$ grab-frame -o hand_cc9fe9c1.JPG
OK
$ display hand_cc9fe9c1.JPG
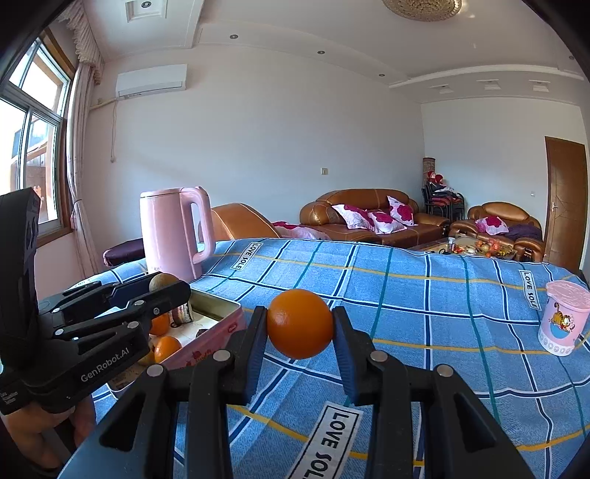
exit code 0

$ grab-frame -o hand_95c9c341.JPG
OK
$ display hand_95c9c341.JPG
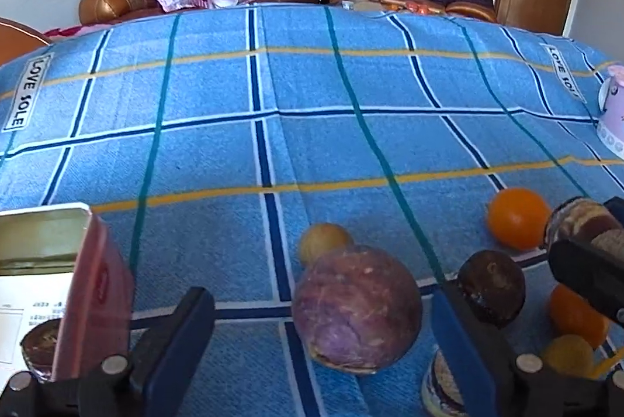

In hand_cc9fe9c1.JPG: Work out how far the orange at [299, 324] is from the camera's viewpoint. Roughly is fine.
roughly 4 inches
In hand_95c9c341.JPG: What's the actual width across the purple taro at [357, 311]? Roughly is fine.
roughly 2 inches
